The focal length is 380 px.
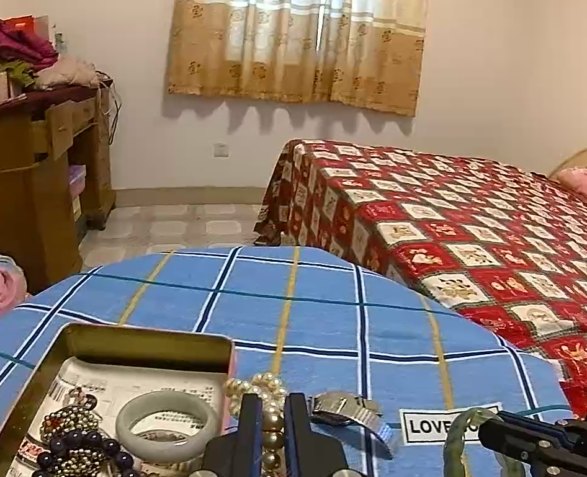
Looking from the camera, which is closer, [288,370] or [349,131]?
[288,370]

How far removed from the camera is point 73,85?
1.25 metres

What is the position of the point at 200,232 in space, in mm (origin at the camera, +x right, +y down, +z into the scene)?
(-477, -39, 1945)

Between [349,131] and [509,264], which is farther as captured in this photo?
[349,131]

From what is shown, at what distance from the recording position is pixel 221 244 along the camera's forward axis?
1.84 meters

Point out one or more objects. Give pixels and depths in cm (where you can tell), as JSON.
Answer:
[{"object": "green jade bangle", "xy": [489, 466]}, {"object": "silver watch", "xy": [343, 407], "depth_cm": 25.9}, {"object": "brown desk", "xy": [5, 171], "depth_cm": 89.5}, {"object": "pale jade bangle", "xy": [166, 420]}, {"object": "pearl necklace", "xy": [272, 456]}, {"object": "red patterned cover", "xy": [514, 252], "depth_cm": 64.1}]

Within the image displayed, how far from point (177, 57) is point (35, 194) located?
4.027 ft

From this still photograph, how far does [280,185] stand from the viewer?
1.50 metres

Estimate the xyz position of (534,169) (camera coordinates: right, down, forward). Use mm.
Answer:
(1805, -601, 2444)

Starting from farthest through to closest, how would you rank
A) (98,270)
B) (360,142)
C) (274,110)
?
(360,142) > (274,110) > (98,270)

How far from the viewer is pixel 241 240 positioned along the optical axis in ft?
6.24

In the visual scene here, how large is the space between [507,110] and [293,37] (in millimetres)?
1615

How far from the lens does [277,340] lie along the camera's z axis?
344 mm

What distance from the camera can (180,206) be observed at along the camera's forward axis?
2242mm

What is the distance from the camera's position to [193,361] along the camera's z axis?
11.36 inches

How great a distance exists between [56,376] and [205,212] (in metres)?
1.98

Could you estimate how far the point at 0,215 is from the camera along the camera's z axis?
939mm

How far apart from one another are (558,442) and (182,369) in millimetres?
277
